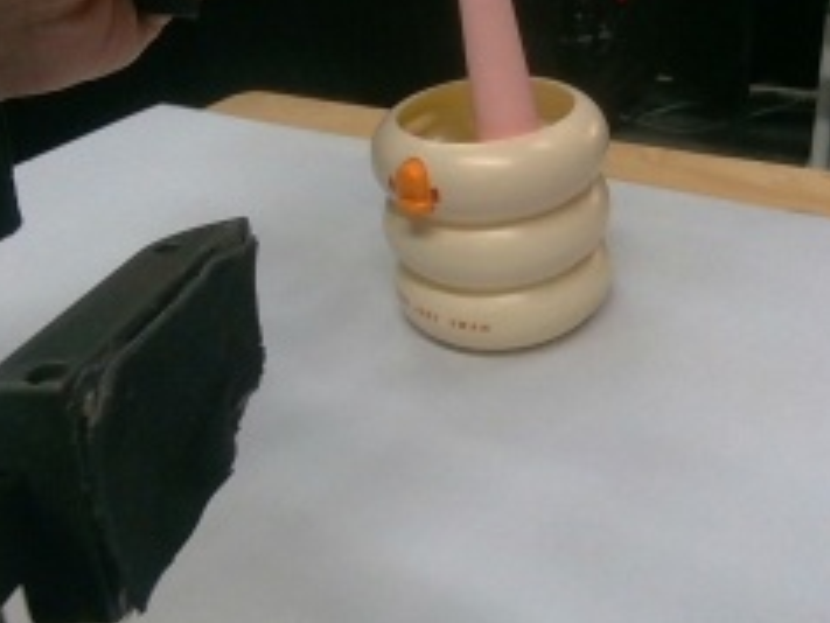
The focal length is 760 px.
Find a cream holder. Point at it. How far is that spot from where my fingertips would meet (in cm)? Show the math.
Where the fingertips would meet: pixel (559, 264), depth ≈ 11.2 cm
Cream holder: pixel (499, 204), depth ≈ 29.6 cm
Ahead = object depth − fingertip depth = 29.6 − 11.2 = 18.4 cm
Right of the fingertips ≈ -0.9 cm
Down from the fingertips ≈ -1.2 cm
Total distance = √(ahead² + right² + down²) = √(18.4² + (-0.9)² + (-1.2)²) = 18.5 cm
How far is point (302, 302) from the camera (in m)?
0.384
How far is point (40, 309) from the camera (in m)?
0.401
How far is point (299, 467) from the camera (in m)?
0.286
